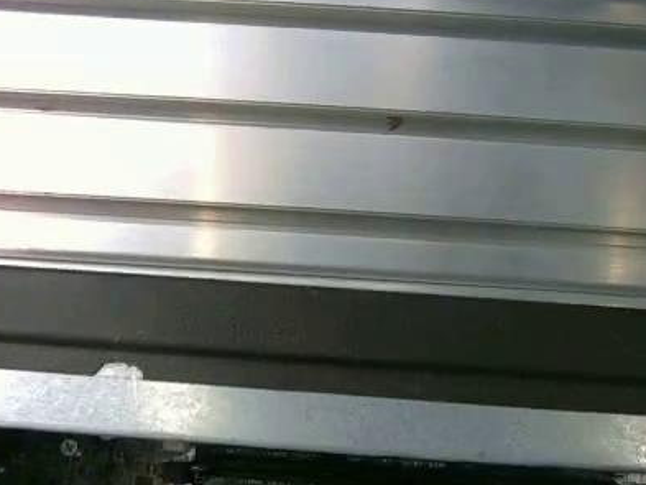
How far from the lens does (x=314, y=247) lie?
255 mm

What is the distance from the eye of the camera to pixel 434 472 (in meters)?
0.21

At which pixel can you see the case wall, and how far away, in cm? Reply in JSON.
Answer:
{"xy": [373, 421], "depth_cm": 7.4}

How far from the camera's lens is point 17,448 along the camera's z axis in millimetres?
226

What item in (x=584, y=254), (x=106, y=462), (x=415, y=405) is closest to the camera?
(x=415, y=405)

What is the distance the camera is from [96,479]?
0.735 feet

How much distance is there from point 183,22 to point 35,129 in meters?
0.07

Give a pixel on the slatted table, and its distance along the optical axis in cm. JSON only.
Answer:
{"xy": [373, 143], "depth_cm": 25.7}

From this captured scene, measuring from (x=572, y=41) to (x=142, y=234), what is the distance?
0.18 meters

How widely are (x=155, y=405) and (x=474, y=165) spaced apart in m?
0.20

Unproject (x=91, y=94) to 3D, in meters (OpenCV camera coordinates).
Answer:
(-0.087, -0.056, 0.259)

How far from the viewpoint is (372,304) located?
7.6cm

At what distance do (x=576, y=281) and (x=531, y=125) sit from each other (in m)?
0.06

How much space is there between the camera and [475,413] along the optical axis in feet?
0.24

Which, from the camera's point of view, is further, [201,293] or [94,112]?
[94,112]

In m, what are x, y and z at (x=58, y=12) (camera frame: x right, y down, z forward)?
(-0.100, -0.087, 0.264)

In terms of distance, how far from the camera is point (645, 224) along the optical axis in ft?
0.80

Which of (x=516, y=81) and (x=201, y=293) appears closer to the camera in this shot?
(x=201, y=293)

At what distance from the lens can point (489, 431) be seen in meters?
0.07
